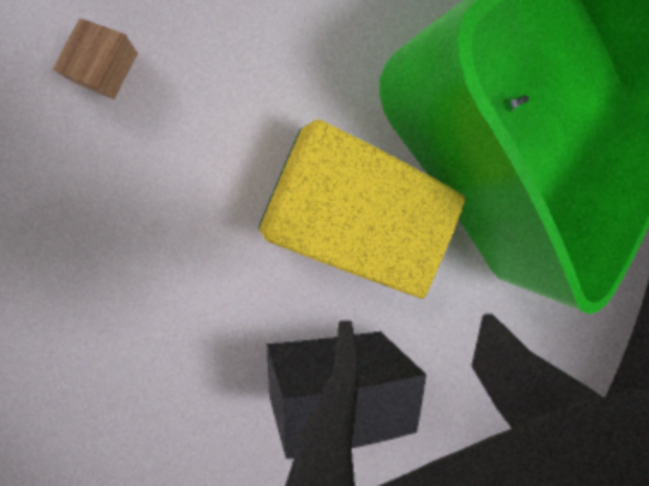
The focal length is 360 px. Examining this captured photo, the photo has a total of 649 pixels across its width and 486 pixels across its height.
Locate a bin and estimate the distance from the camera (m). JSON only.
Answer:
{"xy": [569, 121], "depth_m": 0.254}

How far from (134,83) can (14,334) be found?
17.8 centimetres

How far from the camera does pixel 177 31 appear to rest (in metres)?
0.168

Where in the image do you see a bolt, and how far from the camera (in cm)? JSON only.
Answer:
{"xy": [512, 103], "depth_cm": 22.2}

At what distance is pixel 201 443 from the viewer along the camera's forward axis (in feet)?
0.712

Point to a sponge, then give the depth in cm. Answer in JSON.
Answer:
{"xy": [361, 210], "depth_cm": 18.0}

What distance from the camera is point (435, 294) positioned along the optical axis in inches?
9.59

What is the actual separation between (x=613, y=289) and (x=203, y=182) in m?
0.271

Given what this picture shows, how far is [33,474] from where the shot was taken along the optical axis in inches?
7.25

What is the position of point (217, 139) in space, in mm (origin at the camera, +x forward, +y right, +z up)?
(187, -59, 56)

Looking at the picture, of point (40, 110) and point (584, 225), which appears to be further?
point (584, 225)

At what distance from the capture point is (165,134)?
178mm

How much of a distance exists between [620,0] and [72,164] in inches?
18.29

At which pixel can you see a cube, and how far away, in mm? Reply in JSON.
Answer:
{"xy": [97, 57], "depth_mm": 134}

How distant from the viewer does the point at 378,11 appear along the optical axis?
7.76 inches

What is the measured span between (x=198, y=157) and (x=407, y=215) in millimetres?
118

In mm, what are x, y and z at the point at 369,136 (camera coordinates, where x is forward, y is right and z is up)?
(210, 28, 64)

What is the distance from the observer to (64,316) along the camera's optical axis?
0.178 metres

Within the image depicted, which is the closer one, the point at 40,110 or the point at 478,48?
the point at 40,110

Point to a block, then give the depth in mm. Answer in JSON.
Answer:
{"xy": [378, 392], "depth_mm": 172}

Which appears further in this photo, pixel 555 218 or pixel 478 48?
pixel 555 218

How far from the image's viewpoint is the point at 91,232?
0.176 meters
